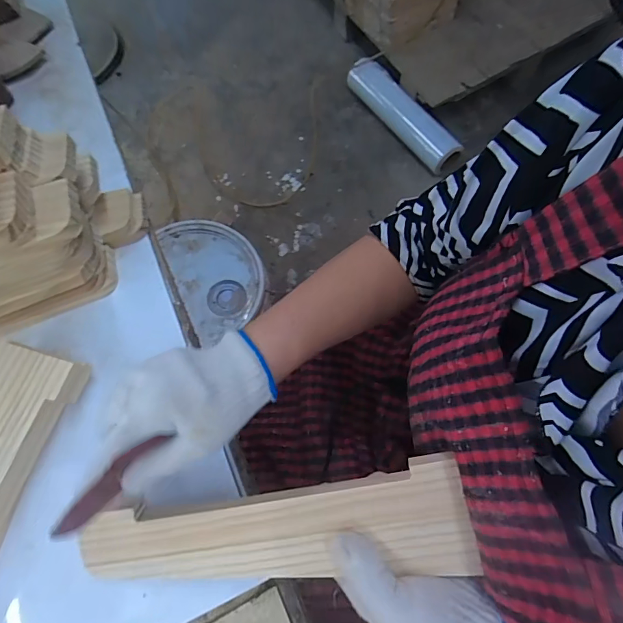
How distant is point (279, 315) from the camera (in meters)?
0.332

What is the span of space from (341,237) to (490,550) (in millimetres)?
1021

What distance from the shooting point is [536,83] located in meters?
1.283

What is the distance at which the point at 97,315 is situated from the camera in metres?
0.432

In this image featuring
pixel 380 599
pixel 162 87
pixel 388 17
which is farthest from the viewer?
pixel 162 87

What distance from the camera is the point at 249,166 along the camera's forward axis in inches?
51.07

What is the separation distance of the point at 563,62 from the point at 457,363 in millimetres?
1464

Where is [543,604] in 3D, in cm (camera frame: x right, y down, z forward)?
(12.5, 15.7, 22.7)

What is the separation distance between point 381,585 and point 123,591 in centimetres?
21.3

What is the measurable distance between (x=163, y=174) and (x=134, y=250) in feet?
3.241

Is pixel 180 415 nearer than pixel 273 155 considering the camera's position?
Yes

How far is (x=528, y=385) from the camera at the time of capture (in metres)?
0.250

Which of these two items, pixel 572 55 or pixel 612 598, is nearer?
pixel 612 598

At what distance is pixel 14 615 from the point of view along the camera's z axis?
34.8 centimetres

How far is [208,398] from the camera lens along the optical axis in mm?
297

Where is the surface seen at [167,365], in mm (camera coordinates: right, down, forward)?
(-105, 39, 312)

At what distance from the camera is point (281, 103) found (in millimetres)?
1396

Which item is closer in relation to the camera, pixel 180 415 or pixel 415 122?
pixel 180 415

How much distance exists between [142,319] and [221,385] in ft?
0.571

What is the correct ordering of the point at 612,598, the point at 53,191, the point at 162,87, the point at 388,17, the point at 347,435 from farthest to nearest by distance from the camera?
the point at 162,87 > the point at 388,17 > the point at 347,435 > the point at 53,191 > the point at 612,598

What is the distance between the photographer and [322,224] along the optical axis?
1231 millimetres

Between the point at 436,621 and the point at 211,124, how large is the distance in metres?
1.417

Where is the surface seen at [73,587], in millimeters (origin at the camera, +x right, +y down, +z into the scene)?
(-192, 222, 352)
